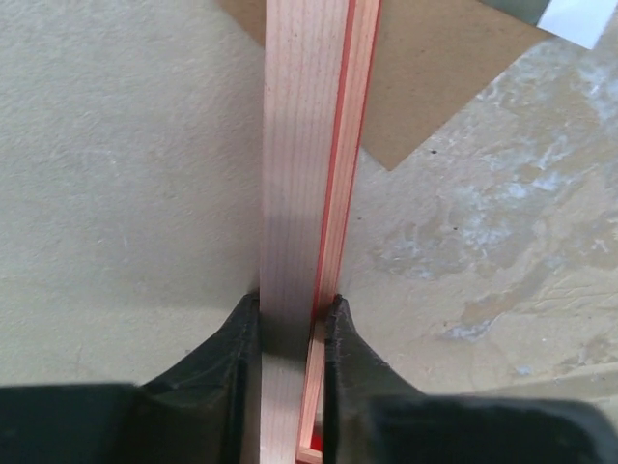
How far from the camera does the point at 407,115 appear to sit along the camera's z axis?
0.11 metres

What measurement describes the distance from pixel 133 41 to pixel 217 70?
20mm

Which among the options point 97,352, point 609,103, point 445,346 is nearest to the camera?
point 609,103

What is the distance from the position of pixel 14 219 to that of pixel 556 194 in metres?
0.17

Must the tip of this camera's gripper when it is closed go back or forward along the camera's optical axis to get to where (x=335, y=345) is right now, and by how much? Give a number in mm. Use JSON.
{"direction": "back", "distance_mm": 52}

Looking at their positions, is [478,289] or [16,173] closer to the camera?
[16,173]

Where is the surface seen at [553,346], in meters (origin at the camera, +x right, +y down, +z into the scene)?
(0.113, 0.053, 0.186)

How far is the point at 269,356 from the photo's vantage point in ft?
0.45

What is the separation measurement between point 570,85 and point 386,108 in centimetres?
5.6

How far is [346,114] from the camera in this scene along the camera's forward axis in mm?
103

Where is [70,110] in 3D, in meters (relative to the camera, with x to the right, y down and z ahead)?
(-0.061, -0.031, 0.107)

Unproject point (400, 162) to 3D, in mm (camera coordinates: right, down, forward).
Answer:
(27, -21, 123)

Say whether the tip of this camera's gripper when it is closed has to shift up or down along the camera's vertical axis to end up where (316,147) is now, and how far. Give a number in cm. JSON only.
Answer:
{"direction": "up", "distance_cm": 4.6}

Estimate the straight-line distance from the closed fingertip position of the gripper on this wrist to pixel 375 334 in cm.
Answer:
4.0

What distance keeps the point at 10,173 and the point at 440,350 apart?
0.17 meters

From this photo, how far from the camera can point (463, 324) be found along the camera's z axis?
0.17 meters

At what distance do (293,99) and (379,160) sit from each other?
0.04 metres

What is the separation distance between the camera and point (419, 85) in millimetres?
110

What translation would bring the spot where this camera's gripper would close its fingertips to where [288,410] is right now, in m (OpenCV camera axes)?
(-0.003, 0.039, 0.002)

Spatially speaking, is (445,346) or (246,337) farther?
(445,346)

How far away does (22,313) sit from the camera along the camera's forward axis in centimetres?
14.1

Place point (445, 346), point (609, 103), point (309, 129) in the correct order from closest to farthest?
point (309, 129) → point (609, 103) → point (445, 346)

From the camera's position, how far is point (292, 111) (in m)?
0.10

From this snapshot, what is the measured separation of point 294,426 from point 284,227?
0.09 meters

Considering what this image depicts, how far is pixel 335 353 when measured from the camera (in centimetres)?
9.2

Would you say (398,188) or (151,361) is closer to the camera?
(398,188)

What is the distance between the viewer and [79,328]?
14.7 cm
